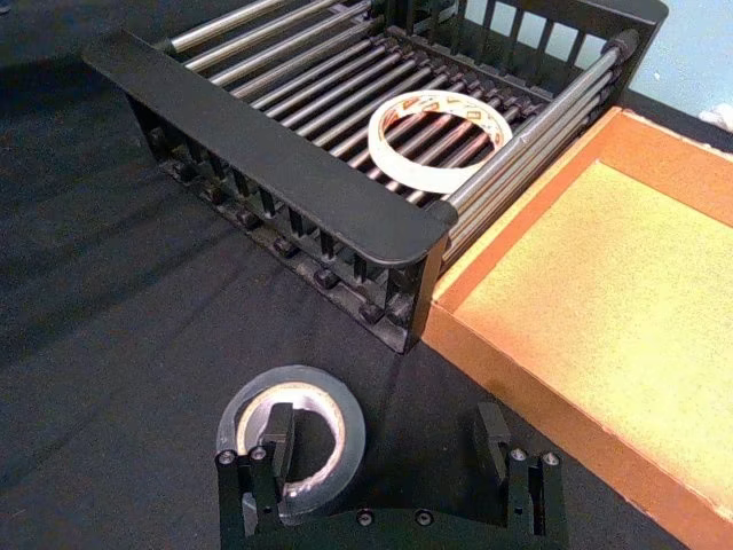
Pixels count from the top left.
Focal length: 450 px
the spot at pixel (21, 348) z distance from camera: 22.5 centimetres
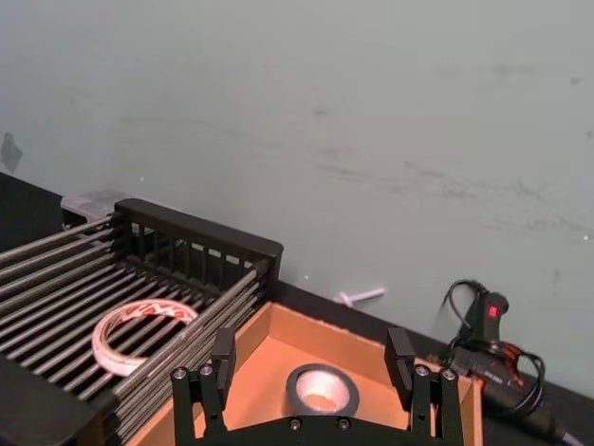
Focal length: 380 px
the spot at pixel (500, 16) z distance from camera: 32.3 centimetres
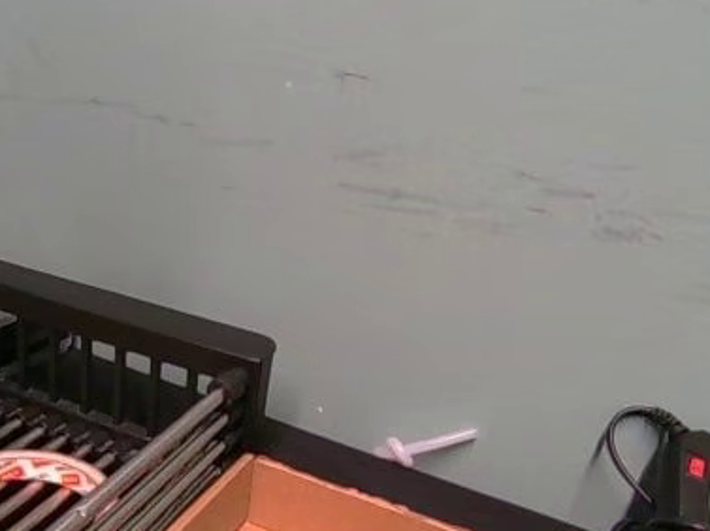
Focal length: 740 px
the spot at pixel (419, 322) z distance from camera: 44.2 centimetres
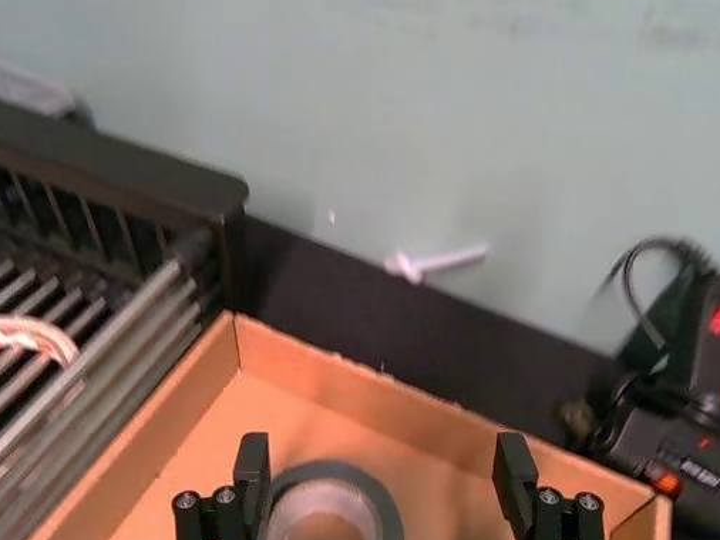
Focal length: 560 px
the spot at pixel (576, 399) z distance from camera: 28.9 centimetres
